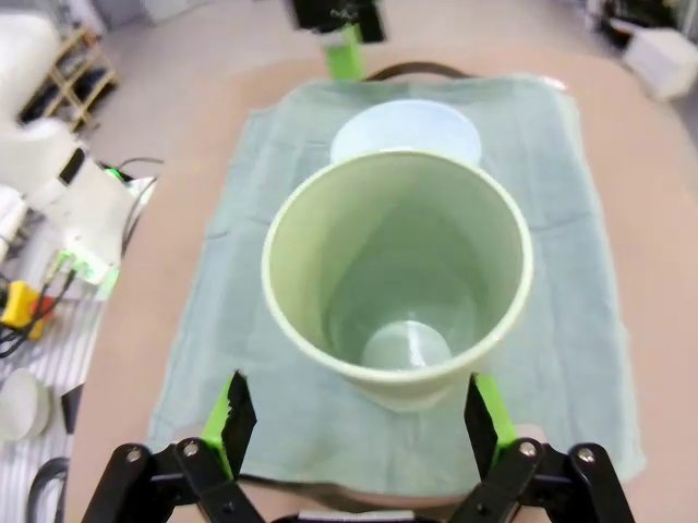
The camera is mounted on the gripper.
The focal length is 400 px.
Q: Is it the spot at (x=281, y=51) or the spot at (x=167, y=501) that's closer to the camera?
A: The spot at (x=167, y=501)
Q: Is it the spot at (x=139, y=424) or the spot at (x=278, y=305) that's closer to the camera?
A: The spot at (x=278, y=305)
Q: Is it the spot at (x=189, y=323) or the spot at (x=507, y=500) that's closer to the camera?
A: The spot at (x=507, y=500)
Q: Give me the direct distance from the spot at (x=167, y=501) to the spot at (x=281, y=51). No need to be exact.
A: 256 centimeters
